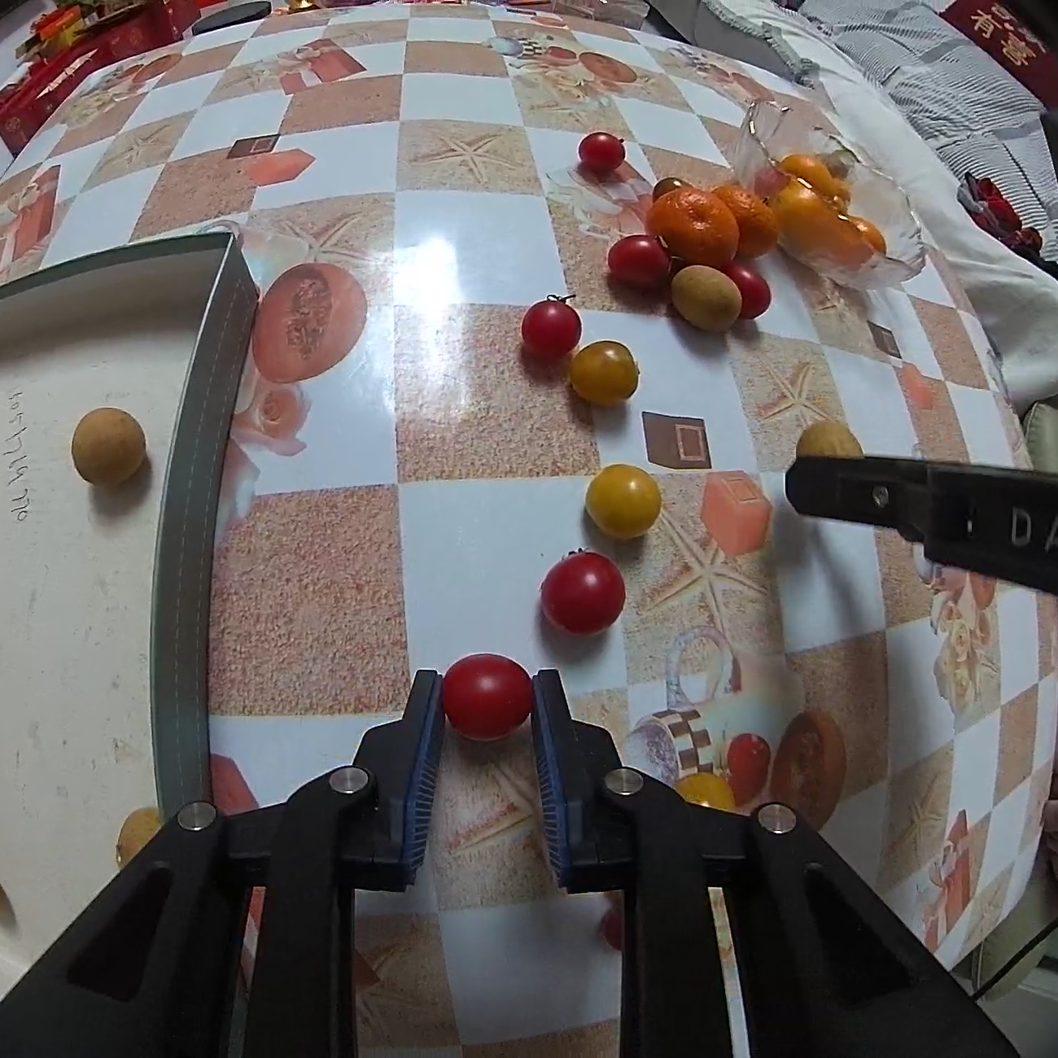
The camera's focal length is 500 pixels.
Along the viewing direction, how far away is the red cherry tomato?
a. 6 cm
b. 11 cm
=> b.
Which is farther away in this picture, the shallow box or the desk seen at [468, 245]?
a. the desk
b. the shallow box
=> a.
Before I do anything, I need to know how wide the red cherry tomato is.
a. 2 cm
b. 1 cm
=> a.
